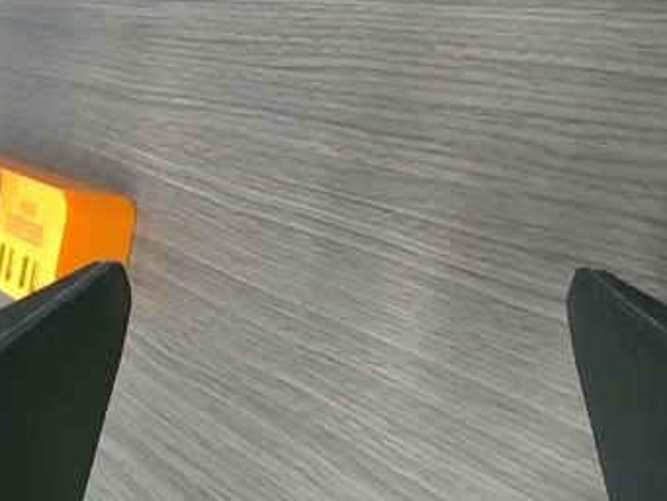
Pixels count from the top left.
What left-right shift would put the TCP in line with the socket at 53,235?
left by 11.4 cm
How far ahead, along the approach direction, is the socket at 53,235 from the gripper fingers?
around 9.1 cm
